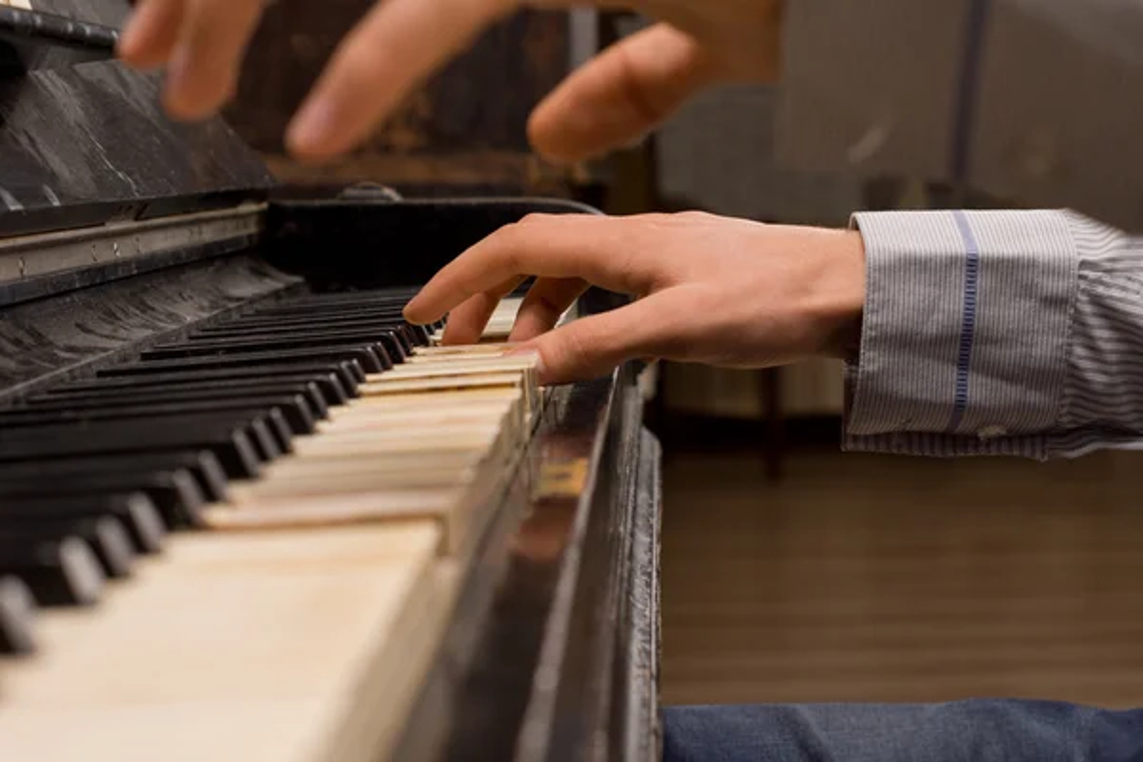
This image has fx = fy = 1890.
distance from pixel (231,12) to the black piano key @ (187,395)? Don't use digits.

Six inches

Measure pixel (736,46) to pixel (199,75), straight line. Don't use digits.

Six inches

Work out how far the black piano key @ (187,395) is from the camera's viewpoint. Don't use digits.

Twenty-three inches

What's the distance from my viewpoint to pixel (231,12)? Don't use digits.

Eighteen inches

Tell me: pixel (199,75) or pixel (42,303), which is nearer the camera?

Pixel (199,75)

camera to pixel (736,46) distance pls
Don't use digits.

Twenty inches

